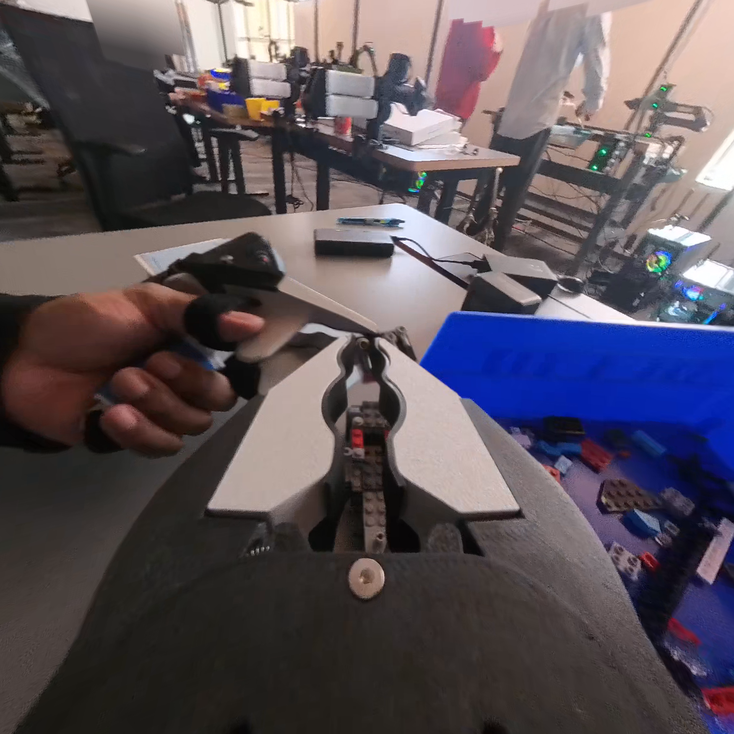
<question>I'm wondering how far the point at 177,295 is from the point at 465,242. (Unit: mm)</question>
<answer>They're about 560 millimetres apart.</answer>
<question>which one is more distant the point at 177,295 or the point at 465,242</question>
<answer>It would be the point at 465,242.</answer>
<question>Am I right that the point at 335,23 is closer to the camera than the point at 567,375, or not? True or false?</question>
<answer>false</answer>
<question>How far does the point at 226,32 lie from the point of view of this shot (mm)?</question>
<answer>4649 millimetres.</answer>
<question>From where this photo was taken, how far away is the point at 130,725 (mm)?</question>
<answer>That's 37 millimetres.</answer>
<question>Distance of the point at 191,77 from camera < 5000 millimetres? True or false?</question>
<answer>true</answer>
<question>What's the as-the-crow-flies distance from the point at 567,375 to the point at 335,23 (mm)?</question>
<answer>They're about 5569 millimetres apart.</answer>
